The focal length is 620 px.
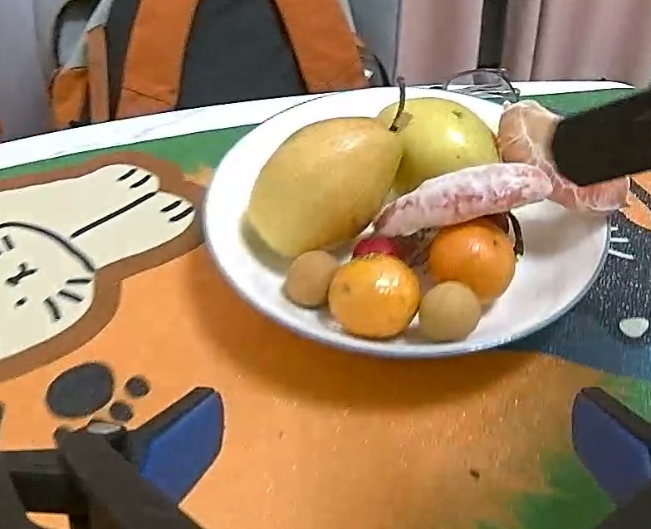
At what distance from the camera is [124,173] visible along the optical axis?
1.328 feet

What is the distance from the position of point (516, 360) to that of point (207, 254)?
0.177 metres

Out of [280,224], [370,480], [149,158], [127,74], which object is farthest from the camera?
[127,74]

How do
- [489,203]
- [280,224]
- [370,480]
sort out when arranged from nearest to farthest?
1. [370,480]
2. [489,203]
3. [280,224]

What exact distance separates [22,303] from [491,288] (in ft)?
0.837

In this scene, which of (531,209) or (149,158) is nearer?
(531,209)

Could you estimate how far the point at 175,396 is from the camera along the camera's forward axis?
0.280 meters

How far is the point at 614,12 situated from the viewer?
1.566 meters

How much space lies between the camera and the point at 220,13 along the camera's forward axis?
2.082 ft

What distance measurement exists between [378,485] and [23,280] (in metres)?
0.236

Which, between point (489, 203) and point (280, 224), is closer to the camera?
point (489, 203)

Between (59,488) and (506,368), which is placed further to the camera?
(506,368)

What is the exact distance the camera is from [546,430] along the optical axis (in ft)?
0.838

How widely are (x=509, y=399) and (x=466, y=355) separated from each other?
1.22 inches

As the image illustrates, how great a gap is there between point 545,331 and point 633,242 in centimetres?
9.6

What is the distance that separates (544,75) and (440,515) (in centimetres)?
171.4

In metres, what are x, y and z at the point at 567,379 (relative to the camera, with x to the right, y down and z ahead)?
(0.113, 0.055, 0.274)

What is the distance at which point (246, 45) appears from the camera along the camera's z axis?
0.630 m

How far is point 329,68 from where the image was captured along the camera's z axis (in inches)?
25.07

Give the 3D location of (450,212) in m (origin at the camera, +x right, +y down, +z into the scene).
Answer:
(0.057, -0.024, 0.277)

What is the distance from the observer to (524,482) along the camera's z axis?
23.9 cm

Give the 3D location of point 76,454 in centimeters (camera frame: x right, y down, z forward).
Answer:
(-4.1, 3.1, 9.3)

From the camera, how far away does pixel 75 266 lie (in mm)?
344
